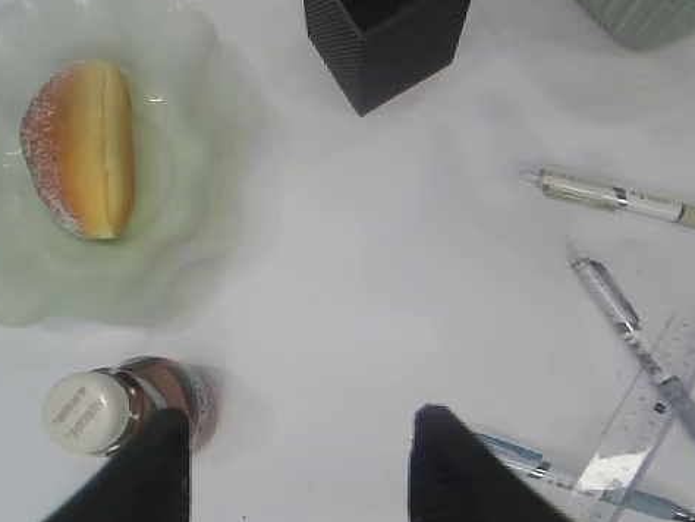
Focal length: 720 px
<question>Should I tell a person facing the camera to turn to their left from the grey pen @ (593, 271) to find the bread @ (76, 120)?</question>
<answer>no</answer>
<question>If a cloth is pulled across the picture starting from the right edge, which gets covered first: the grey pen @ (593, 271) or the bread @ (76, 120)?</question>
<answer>the grey pen</answer>
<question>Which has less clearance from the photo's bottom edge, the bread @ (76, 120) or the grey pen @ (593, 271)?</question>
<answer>the grey pen</answer>
